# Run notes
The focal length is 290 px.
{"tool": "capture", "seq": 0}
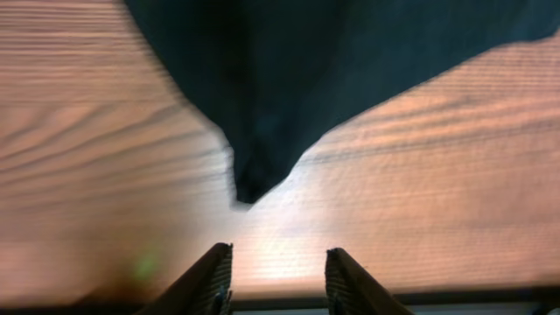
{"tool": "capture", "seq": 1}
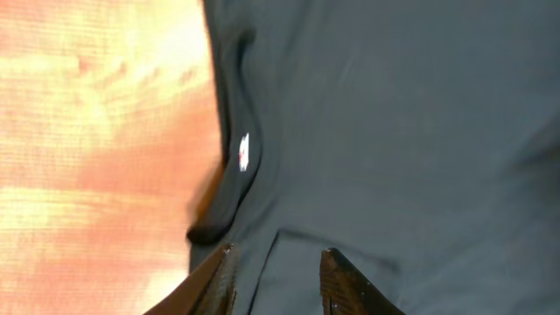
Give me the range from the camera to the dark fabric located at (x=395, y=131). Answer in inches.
Around 11.7 in

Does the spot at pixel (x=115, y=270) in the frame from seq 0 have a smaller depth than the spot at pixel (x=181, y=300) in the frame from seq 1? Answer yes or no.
No

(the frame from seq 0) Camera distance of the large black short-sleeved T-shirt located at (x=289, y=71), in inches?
Around 6.3 in

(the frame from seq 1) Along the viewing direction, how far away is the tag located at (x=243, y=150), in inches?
Around 10.9 in

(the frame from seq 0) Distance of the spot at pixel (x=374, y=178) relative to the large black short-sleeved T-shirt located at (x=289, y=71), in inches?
Around 4.0 in

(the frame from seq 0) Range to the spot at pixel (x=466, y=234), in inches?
Around 9.6 in

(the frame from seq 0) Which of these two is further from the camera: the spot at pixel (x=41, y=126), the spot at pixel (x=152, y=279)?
The spot at pixel (x=152, y=279)

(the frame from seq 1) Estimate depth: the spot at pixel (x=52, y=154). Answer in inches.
Around 10.2 in

